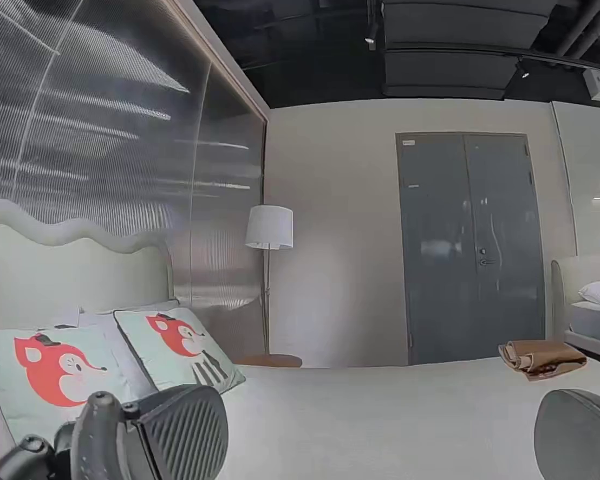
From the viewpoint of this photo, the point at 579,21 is 1.71 m away.
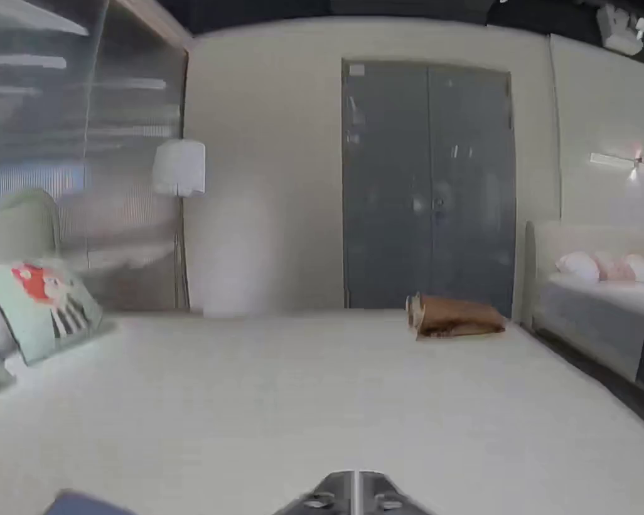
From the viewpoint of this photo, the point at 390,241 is 2.85 m away.
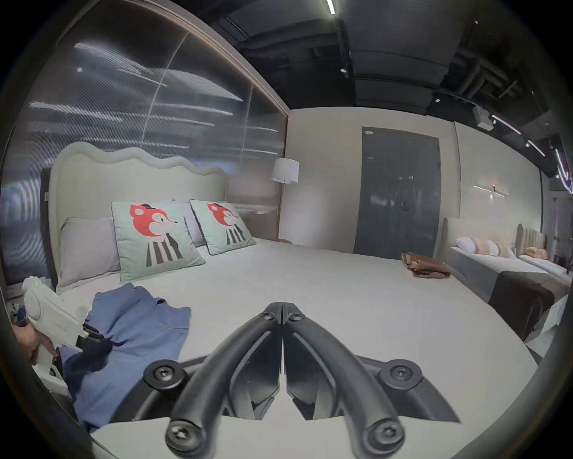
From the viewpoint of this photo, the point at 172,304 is 0.41 m away.
